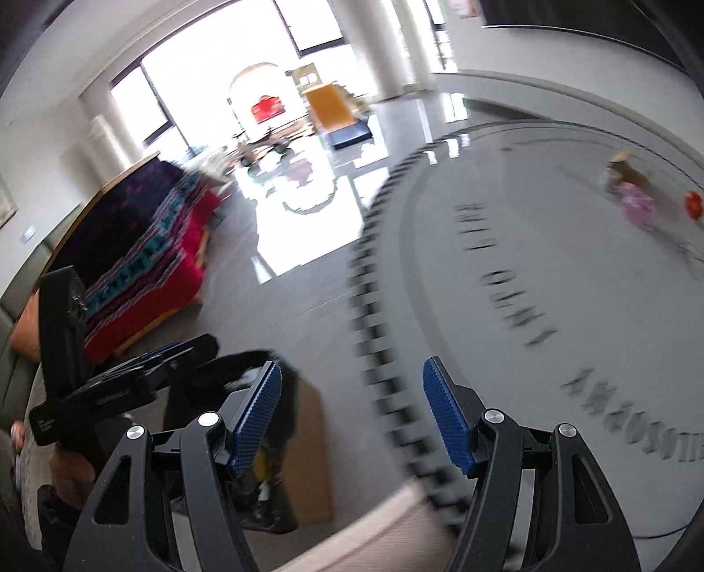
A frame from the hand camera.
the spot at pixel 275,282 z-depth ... 1000 mm
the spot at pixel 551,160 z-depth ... 291 mm
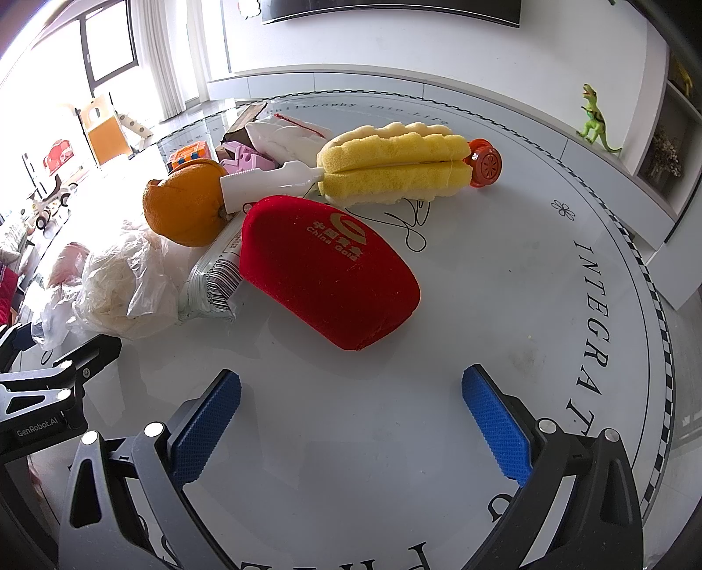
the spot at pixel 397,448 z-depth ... 92 mm
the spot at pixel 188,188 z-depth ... 118 mm
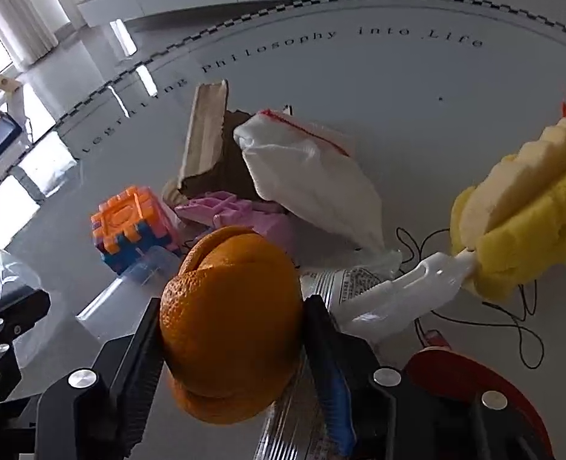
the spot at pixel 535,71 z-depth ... 238 mm
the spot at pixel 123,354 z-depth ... 82 mm
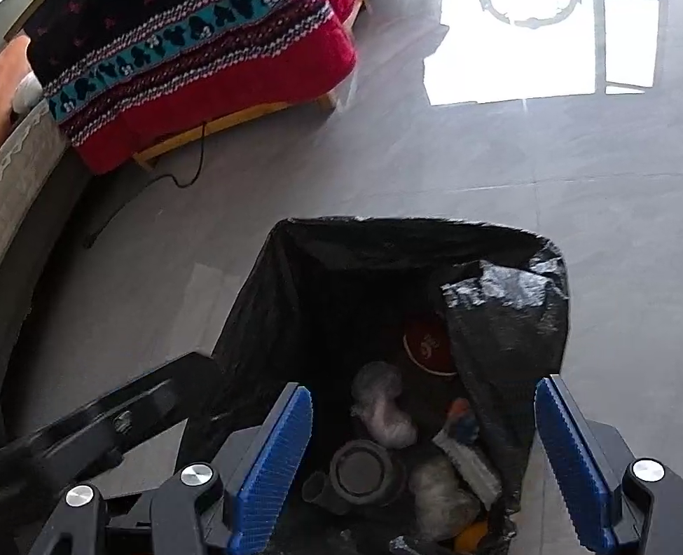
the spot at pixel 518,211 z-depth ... 641 mm
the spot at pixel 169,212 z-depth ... 1076 mm
